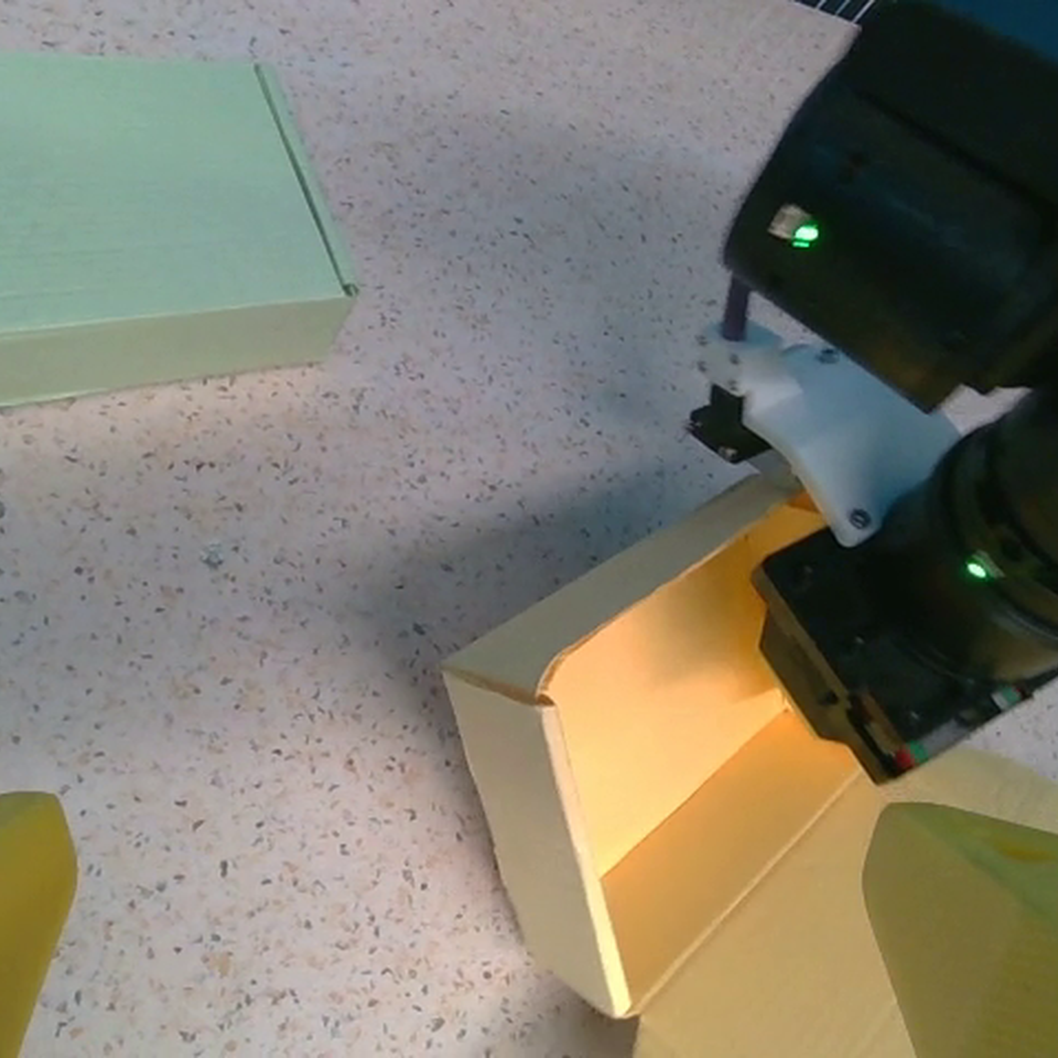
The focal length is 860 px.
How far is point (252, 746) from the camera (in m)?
0.258
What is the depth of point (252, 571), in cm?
27.9
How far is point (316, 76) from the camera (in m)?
0.380
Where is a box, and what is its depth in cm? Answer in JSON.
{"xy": [38, 225], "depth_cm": 25.0}
